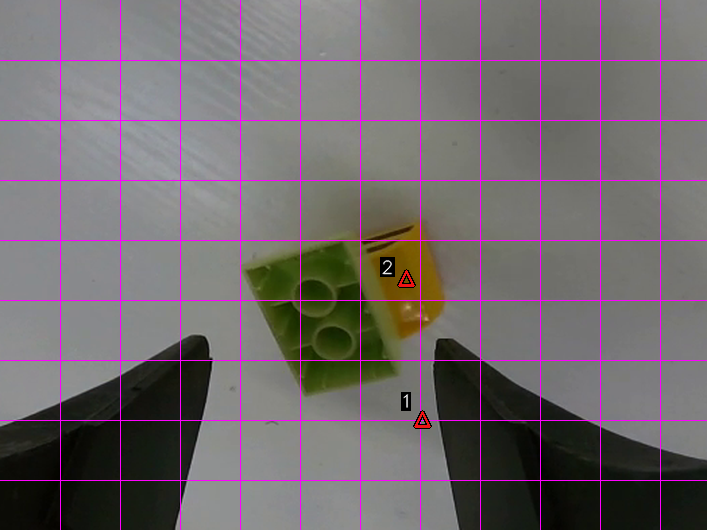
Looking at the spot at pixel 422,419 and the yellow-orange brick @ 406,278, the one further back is the spot at pixel 422,419.
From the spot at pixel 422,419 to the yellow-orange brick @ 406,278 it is 8 centimeters.
